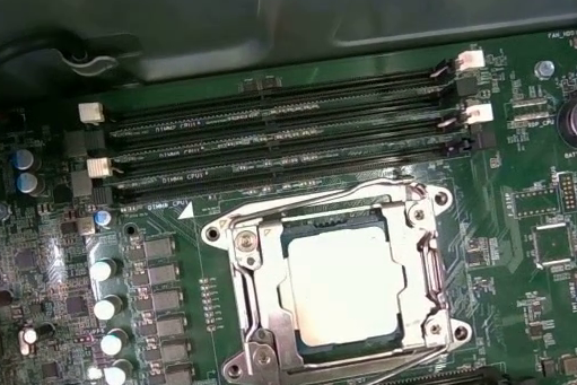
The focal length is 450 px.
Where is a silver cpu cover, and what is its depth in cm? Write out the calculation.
Location: (335, 269)
Opposite edges: (236, 298), (442, 267)
Size in pixels = √((442 − 236)² + (298 − 267)²) = 208 px
True size ≈ 8.3 cm
Depth = focal length × true size / size in pixels = 450 × 8.3 / 208 = 18.0 cm
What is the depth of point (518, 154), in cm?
18.5
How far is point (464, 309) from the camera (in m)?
0.18
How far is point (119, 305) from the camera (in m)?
0.17
